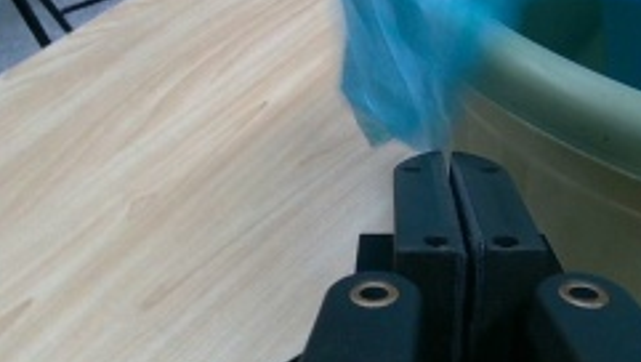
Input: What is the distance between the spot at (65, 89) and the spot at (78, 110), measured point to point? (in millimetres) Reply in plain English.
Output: The distance is about 30 mm.
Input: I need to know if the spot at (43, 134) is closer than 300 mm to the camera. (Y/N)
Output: N
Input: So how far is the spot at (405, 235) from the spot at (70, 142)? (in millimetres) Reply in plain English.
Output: 362 mm or so.
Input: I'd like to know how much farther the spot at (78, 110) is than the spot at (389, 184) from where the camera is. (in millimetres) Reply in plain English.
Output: I'd say 88 mm.
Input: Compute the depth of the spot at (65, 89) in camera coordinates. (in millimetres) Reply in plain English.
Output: Depth: 435 mm.
